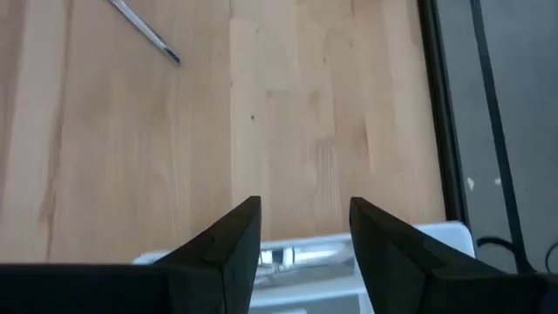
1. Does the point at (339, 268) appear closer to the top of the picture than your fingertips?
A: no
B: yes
A
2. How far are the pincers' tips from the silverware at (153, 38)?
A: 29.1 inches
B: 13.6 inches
B
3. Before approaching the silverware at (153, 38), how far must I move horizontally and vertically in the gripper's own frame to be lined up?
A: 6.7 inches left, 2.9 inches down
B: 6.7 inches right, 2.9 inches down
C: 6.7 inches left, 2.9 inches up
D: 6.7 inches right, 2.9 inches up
C
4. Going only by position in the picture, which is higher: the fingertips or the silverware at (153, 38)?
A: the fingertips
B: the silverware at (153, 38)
B
